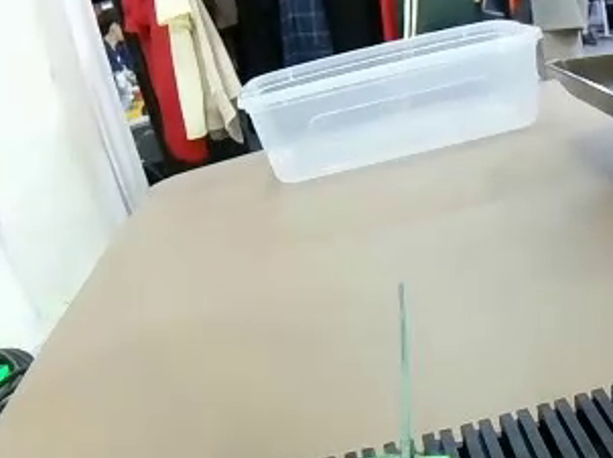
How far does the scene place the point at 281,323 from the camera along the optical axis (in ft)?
1.506

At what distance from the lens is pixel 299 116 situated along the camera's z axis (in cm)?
73.3

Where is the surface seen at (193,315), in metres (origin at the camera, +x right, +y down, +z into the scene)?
(-0.080, 0.059, 0.509)

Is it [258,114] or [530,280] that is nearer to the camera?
[530,280]

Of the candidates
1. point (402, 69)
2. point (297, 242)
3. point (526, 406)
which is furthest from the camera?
point (402, 69)

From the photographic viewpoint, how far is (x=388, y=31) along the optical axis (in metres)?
1.847

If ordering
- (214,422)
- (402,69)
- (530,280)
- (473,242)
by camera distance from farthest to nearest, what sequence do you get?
(402,69) → (473,242) → (530,280) → (214,422)

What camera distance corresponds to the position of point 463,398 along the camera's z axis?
32.5 centimetres

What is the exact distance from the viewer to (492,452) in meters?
0.252

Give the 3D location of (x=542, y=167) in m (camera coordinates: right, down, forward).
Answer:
(0.207, -0.057, 0.621)

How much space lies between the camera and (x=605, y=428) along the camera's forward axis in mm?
246

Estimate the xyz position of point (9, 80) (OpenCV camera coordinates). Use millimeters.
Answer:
(-802, -408, 1840)

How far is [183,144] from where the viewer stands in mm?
2111

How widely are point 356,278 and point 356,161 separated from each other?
0.292 metres

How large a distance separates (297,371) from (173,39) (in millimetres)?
1708

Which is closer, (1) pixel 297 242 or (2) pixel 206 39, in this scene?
(1) pixel 297 242

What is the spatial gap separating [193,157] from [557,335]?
1.835 meters

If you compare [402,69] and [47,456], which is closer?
[47,456]

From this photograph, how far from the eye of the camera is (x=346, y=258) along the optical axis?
53.7 cm

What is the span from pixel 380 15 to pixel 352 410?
65.39 inches

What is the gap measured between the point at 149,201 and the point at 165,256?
0.849 feet

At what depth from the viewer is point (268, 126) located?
2.428 feet

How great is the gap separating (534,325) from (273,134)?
0.432 m
